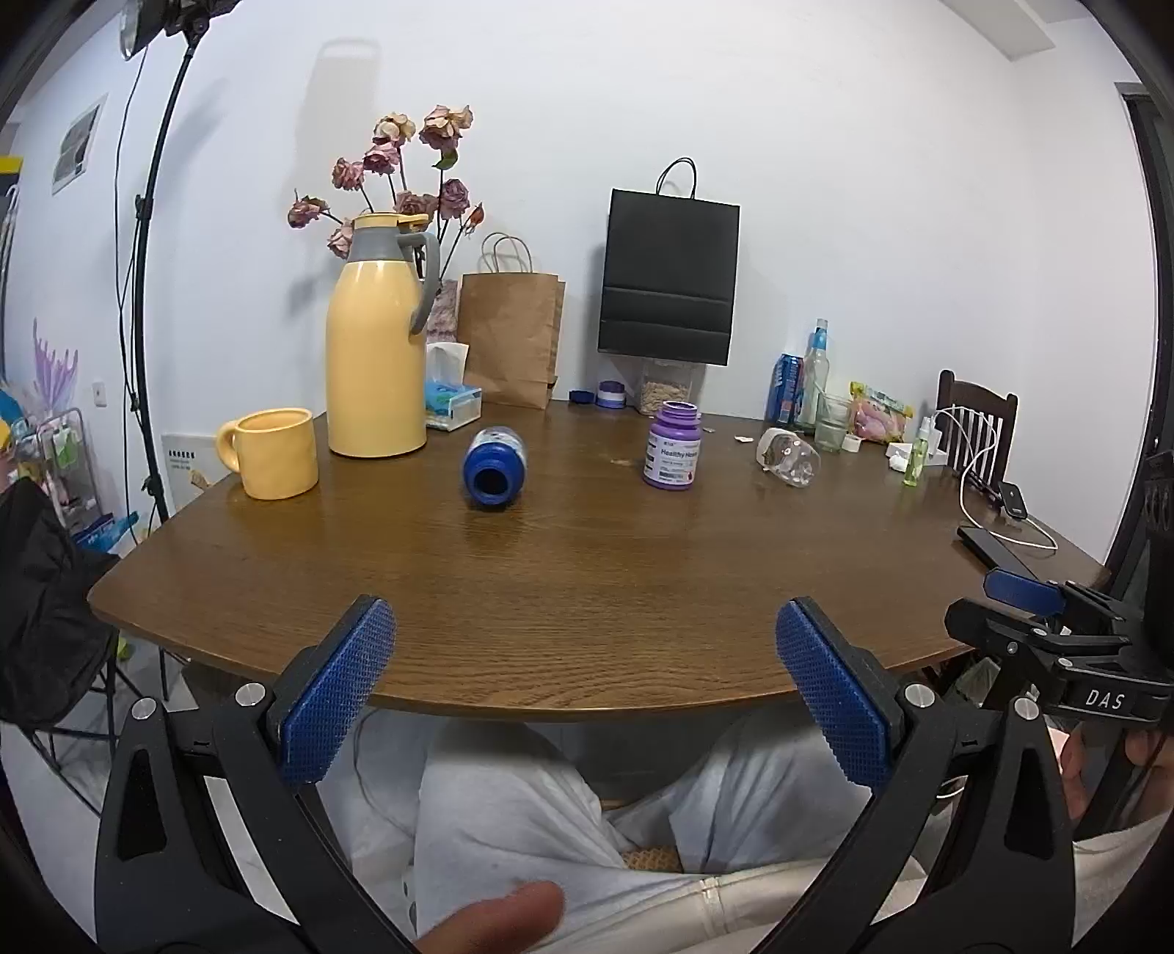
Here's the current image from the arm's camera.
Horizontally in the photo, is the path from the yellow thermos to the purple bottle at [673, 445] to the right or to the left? right
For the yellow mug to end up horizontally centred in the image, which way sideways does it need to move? right
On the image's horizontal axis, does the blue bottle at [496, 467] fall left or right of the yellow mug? right
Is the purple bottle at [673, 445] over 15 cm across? no
